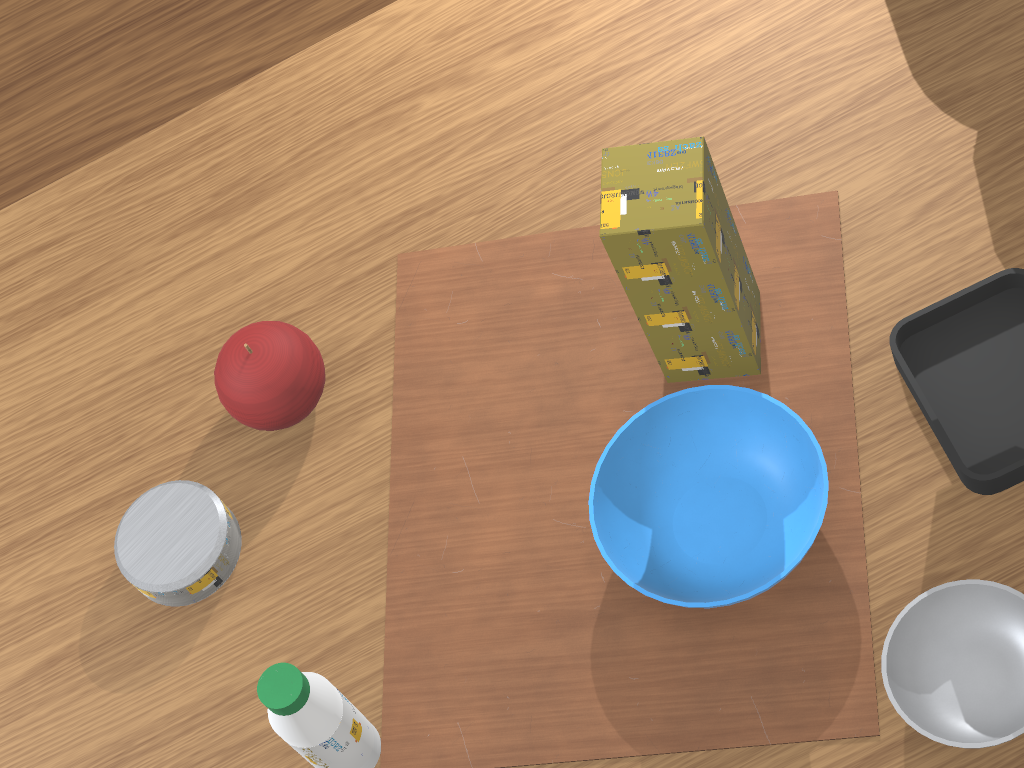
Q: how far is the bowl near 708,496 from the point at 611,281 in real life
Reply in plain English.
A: The distance is about 0.6 ft.
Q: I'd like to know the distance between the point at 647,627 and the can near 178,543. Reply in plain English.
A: It's about 1.1 ft.
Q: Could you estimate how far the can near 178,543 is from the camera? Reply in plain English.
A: Its depth is about 5.0 ft.
